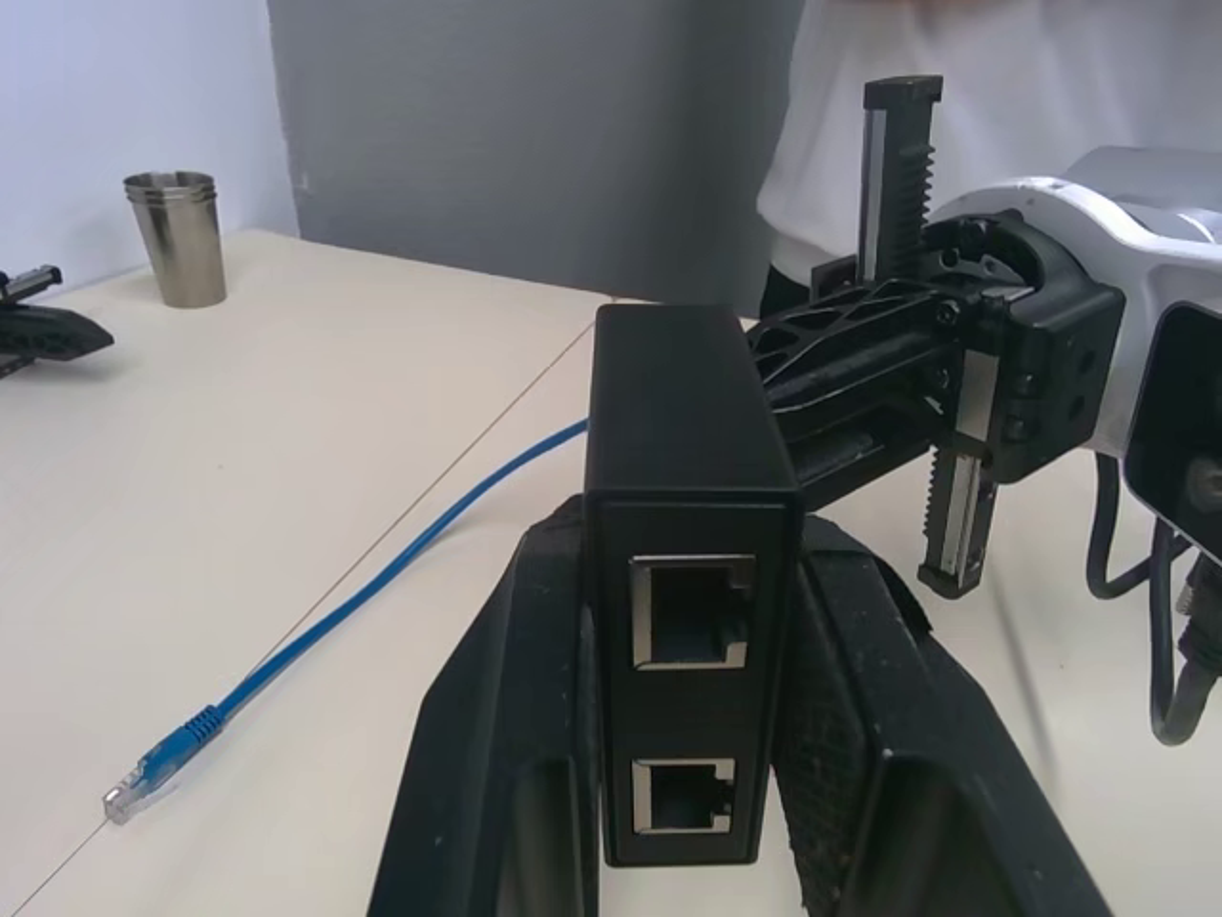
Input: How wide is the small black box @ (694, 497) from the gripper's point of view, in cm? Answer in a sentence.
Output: The width across the small black box @ (694, 497) works out to 2cm.
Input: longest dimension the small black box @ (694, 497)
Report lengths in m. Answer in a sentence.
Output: Taking its longest dimension, the small black box @ (694, 497) measures about 0.07m.
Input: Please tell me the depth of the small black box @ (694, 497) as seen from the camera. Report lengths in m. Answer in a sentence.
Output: Relative to the camera, the small black box @ (694, 497) sits at a depth of 0.07m.
